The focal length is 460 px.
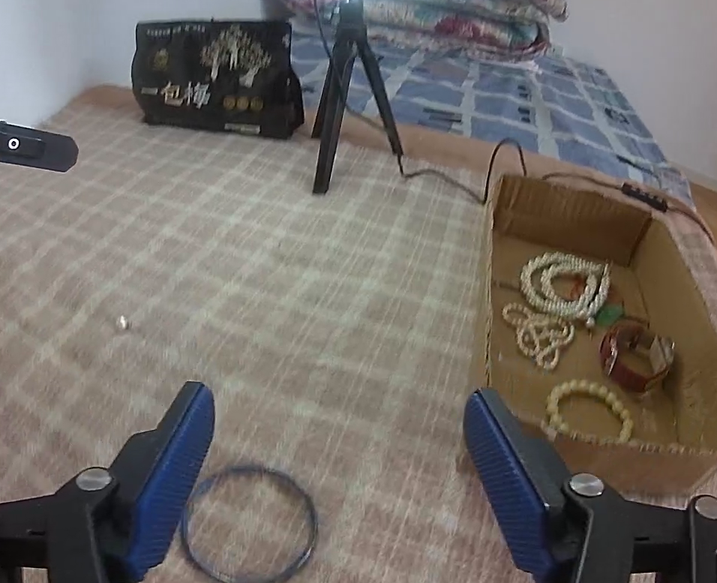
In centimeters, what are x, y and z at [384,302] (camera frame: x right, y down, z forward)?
(1.9, 0.8, 34.1)

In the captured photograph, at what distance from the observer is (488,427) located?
98mm

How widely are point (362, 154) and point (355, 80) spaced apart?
360 mm

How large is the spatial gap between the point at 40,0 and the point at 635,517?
81.5cm

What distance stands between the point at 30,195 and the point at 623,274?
2.048ft

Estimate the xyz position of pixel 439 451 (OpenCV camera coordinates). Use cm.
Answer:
(4.7, 9.2, 25.3)

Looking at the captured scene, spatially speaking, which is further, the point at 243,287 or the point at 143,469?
the point at 243,287

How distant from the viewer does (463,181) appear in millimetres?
496

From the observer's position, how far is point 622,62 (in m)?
1.28

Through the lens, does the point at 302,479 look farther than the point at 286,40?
No

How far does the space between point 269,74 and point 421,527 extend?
1.618ft

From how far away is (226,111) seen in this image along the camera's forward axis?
20.94 inches

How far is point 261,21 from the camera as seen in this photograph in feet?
1.53

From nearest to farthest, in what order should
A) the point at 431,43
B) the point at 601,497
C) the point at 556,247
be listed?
the point at 601,497 < the point at 556,247 < the point at 431,43

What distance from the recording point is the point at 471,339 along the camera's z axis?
32.0cm

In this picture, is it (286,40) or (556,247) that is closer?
(556,247)

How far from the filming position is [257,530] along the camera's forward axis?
21.0 centimetres

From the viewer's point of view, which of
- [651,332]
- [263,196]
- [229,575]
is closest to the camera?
[229,575]

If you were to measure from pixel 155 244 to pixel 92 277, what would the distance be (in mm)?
65

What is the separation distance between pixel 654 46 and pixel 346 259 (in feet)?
5.11

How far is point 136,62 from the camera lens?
1.706ft

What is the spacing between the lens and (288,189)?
453mm

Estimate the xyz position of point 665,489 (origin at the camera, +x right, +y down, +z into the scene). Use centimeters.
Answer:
(18.4, 12.0, 21.3)
